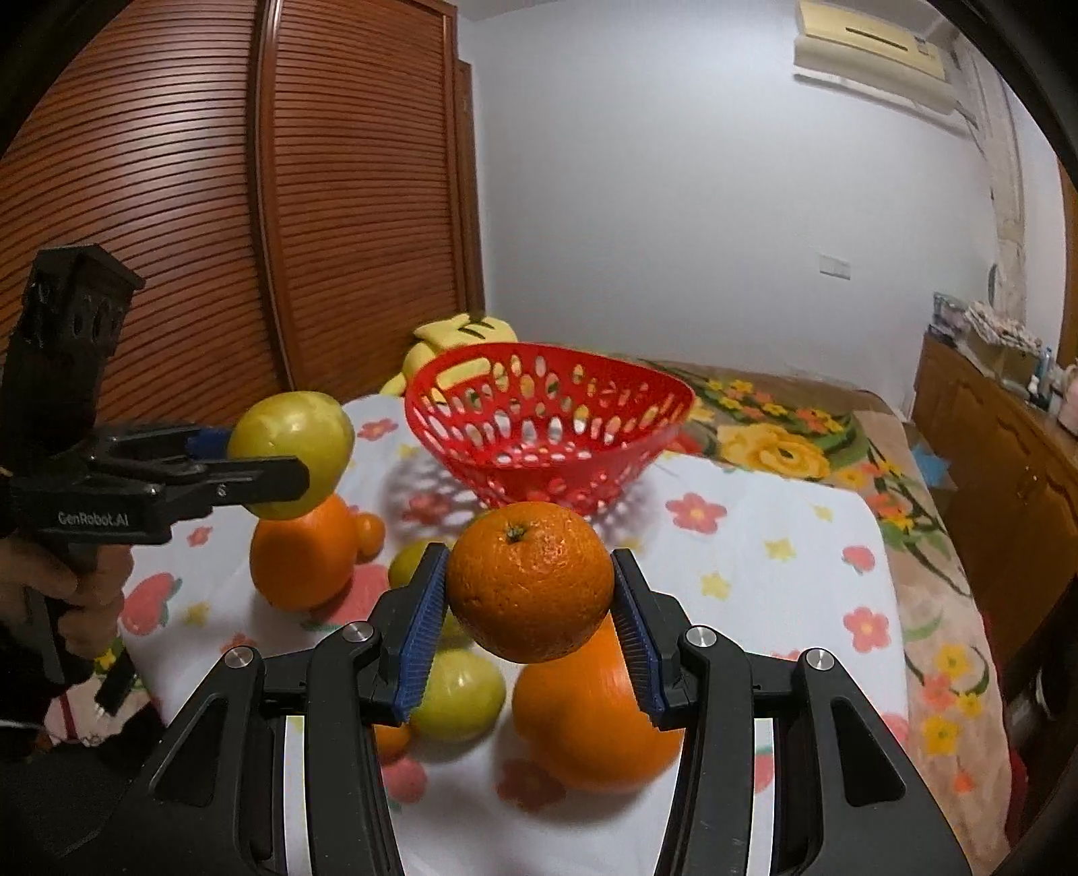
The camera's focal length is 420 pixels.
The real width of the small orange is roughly 1.7 in.
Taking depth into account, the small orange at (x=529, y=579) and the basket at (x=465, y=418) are 12.6 in apart.
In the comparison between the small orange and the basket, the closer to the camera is the small orange.
